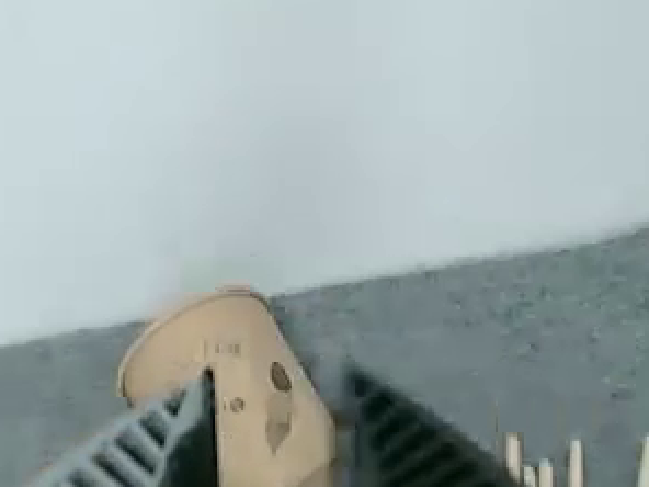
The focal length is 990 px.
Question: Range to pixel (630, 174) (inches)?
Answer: Around 20.6 inches

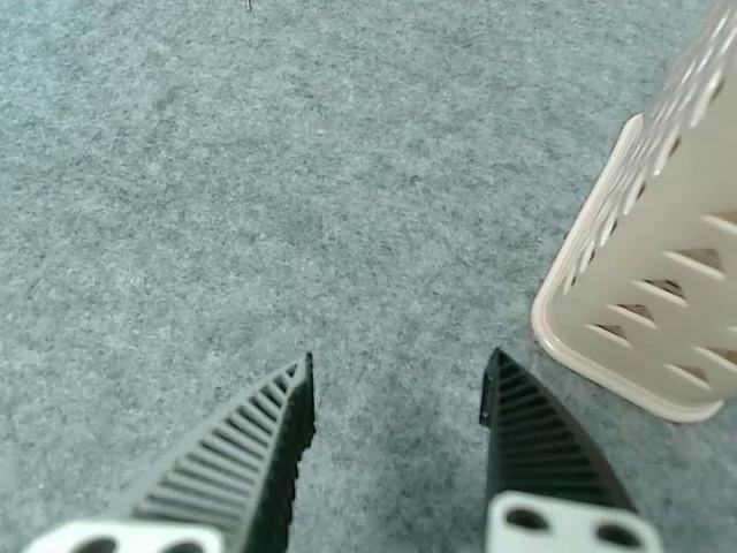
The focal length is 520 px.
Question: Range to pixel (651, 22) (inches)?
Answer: Around 8.1 inches

